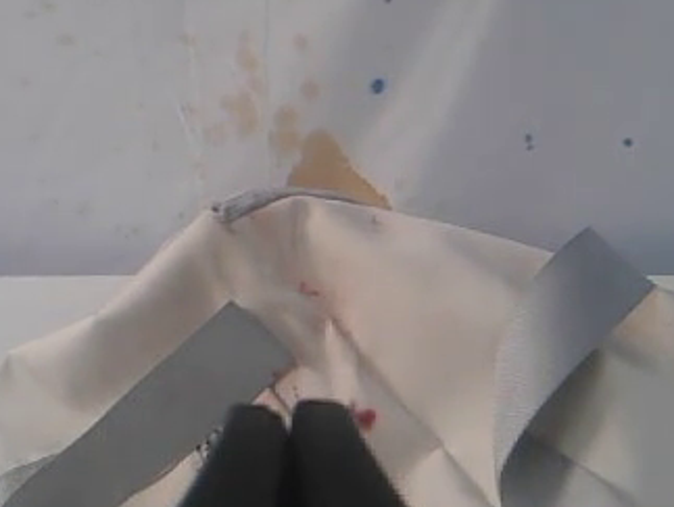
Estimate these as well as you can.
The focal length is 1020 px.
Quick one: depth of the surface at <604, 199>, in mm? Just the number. 804
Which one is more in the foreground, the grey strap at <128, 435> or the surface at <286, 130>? grey strap at <128, 435>
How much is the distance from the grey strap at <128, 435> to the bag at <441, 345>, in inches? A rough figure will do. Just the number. 5
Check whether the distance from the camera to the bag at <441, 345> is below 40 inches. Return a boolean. true
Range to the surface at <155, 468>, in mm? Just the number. 444
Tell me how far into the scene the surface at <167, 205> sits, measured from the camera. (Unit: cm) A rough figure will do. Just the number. 81
